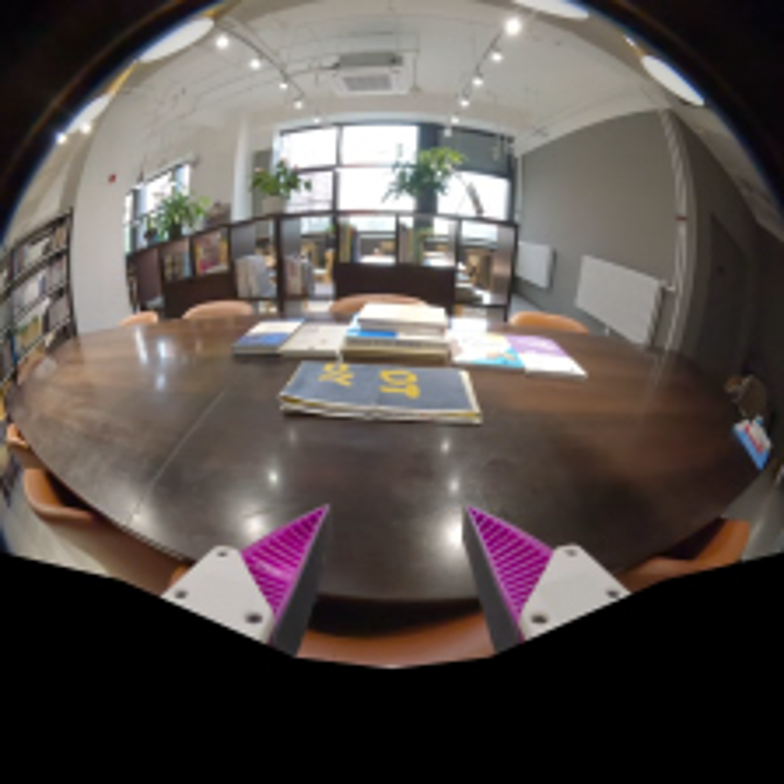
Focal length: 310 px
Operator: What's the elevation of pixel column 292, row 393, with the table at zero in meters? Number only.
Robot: 0.022
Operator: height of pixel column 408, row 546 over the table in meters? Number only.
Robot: 0.000
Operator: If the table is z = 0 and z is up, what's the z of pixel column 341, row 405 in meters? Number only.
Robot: 0.017
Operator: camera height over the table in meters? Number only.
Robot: 0.312
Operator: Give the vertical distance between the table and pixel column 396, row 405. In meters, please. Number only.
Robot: 0.018
